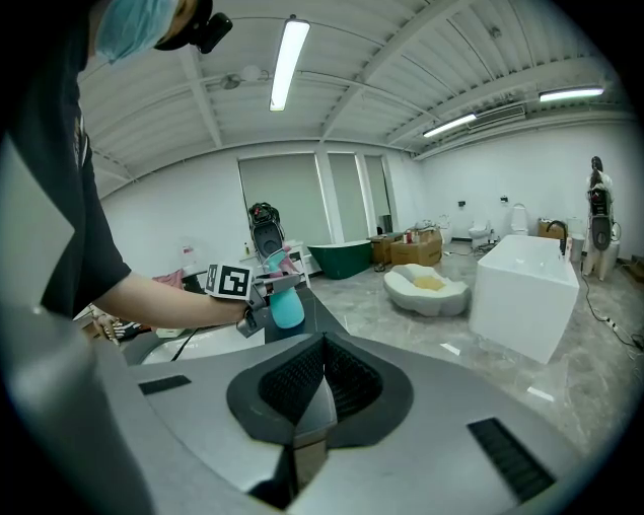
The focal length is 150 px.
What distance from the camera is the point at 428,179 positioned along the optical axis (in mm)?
3681

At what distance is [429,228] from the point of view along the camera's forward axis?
90.26 inches

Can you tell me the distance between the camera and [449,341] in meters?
0.901

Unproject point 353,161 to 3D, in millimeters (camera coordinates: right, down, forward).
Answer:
(731, -2243, 3200)

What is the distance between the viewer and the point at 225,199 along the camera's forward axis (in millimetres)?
2339

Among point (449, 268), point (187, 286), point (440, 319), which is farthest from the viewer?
point (449, 268)

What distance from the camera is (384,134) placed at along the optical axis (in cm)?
290.6

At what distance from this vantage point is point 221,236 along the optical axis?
93.92 inches

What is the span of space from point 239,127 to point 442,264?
13.732 feet

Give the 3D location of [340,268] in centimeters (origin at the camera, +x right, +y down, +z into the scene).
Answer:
(31.6, 18.5, 262.6)

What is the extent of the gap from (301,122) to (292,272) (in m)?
3.098

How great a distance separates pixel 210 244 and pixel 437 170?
18.748 feet

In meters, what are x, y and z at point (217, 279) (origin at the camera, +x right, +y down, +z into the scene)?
(-0.181, 0.038, 0.235)

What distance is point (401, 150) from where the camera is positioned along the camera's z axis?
11.548 feet

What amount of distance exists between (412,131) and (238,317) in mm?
4118

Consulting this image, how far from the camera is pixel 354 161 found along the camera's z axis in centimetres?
320.5

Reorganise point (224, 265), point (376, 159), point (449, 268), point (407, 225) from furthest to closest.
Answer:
point (407, 225) > point (376, 159) > point (449, 268) > point (224, 265)

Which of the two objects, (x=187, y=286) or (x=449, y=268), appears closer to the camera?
(x=187, y=286)

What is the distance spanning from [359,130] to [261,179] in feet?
7.723

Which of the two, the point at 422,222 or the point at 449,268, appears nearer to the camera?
the point at 449,268

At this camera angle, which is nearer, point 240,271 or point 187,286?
point 240,271

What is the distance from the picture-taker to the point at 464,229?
3137 mm

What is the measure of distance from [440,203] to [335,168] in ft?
10.347
